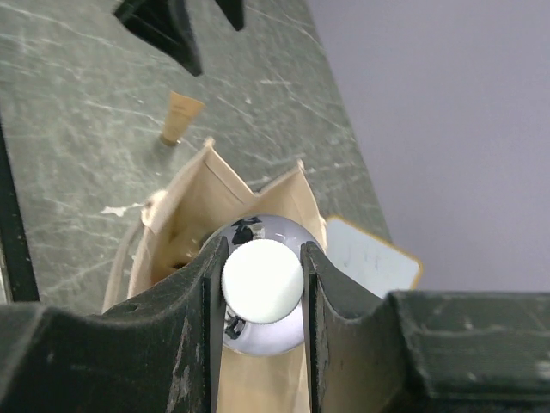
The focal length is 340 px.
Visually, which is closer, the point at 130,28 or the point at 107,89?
the point at 130,28

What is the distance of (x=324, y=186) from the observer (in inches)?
30.37

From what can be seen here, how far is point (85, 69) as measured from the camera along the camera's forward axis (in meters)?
0.590

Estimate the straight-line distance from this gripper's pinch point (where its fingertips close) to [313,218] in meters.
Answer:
0.233

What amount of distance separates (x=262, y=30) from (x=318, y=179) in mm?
385

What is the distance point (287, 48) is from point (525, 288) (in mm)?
716

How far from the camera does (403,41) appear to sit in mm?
692

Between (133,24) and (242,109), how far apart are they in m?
0.433

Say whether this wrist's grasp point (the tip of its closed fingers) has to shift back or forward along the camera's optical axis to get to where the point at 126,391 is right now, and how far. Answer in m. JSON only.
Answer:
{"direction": "back", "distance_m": 0.101}

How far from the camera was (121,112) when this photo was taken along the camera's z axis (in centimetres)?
60.0

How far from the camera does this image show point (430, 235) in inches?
28.91

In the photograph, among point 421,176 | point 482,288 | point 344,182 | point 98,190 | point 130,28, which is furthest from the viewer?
point 344,182

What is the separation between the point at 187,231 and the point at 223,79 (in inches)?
16.14

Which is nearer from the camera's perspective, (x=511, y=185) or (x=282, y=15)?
(x=511, y=185)

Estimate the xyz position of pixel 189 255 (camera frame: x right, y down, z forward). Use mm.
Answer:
(-119, 66, 435)

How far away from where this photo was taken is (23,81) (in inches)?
21.29

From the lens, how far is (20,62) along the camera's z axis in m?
0.545

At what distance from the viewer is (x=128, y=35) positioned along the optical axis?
64.4 centimetres

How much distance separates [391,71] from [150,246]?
64.1 cm

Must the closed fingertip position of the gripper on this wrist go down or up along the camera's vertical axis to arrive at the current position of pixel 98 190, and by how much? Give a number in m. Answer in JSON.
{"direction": "up", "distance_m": 0.039}

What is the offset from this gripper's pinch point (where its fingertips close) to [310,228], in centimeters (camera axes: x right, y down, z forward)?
(3.6, 1.0, 23.0)

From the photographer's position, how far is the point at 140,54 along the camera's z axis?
25.41 inches

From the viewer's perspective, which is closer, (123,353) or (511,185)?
(123,353)

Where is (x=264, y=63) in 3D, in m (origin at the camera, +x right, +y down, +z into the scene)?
(-0.040, -0.326, 0.782)

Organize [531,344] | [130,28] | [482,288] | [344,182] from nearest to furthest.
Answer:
[531,344] < [130,28] < [482,288] < [344,182]

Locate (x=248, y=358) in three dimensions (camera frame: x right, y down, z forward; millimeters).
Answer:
(-44, 205, 448)

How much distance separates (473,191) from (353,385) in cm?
67.2
